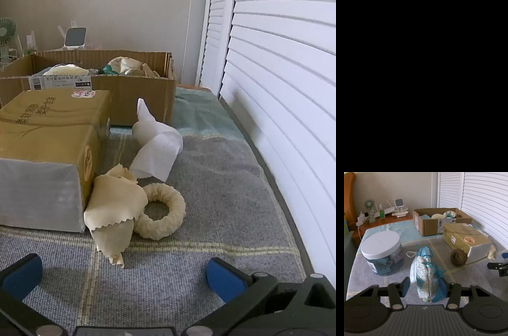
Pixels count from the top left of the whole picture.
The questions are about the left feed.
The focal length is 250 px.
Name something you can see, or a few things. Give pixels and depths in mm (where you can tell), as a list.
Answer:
- cream ring (161, 214)
- cream cloth (115, 211): 147 mm
- white tissue (158, 148): 196 mm
- tissue pack (31, 156): 130 mm

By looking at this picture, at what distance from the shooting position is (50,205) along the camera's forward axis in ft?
0.476

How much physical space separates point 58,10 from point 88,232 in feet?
3.195

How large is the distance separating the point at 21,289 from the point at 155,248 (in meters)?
0.091

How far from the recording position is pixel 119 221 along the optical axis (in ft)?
0.476

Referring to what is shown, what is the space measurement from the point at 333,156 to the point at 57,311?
0.720ft

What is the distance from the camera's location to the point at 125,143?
26.5 centimetres

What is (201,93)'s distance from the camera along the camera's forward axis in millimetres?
443

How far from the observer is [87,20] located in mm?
827

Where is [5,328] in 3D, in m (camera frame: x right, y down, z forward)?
(-0.038, 0.038, 0.043)

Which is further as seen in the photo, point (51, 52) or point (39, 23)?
point (39, 23)

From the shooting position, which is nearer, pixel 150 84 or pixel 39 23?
pixel 150 84

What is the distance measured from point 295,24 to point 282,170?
6.35 inches

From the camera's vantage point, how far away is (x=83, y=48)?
2.251 ft

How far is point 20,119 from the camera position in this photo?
0.164 meters

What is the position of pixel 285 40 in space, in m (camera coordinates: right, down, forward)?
(0.139, -0.147, 0.245)

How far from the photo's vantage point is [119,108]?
281mm

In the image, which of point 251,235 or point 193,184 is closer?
point 251,235
